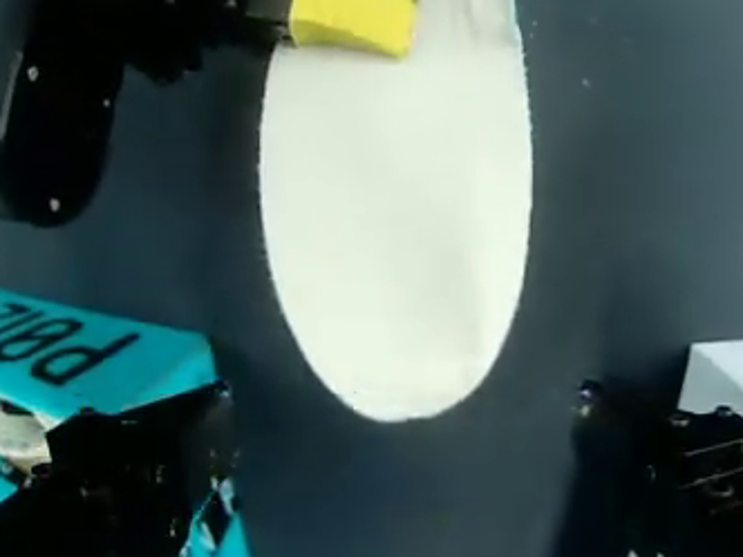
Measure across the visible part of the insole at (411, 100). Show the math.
Physical size ≈ 8.1 cm
Edges: (262, 100), (527, 100)
Size in the image = 527 - 262 = 265 px
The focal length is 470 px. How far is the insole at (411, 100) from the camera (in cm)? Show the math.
Distance from the camera = focal length · physical size / size in the image = 470 · 8.1 / 265 = 14.4 cm
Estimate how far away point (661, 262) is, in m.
0.307
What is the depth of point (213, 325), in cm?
34.8
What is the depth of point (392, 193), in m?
0.140
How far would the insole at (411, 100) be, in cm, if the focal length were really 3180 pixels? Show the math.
Distance from the camera = focal length · physical size / size in the image = 3180 · 8.1 / 265 = 97.2 cm
